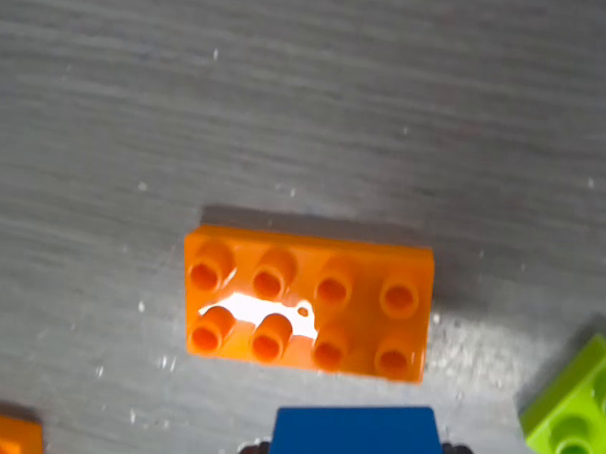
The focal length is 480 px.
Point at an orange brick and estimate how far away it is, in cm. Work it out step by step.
Pixel: (306, 303)
Endpoints: (186, 290), (428, 316)
Size in pixels = √((428 - 186)² + (316 - 290)²) = 243 px
Physical size ≈ 6.0 cm
Depth = focal length · physical size / size in pixels = 480 · 6.0 / 243 = 11.9 cm
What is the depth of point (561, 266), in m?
0.12
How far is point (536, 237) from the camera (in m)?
0.12
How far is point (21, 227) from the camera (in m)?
0.14
